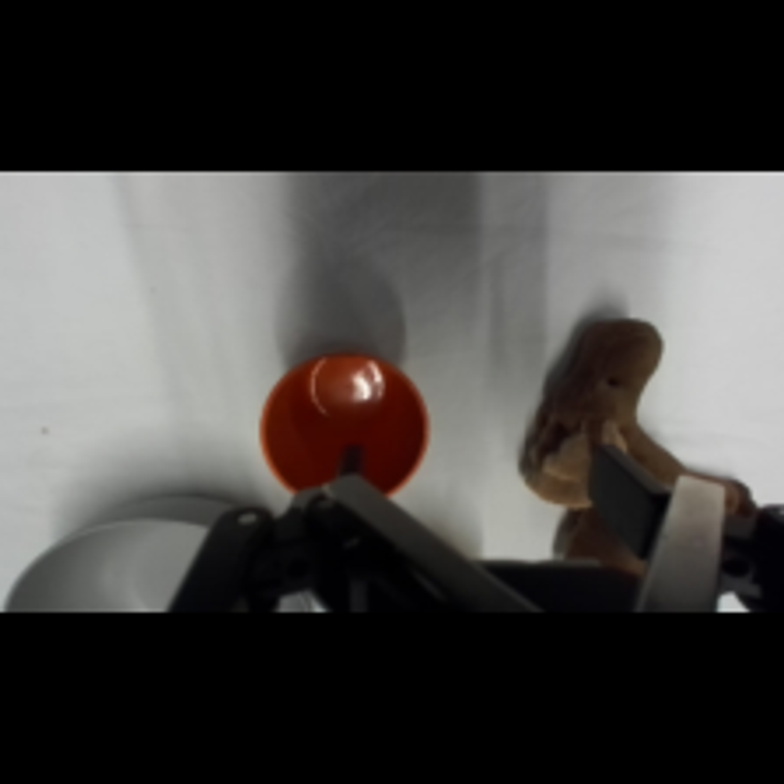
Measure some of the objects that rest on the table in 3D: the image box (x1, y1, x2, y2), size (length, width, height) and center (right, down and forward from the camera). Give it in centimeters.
orange bowl: [259, 354, 430, 494]; [8.3, 6.1, 7.0]; [-2.5, 1.5, 24.4] cm

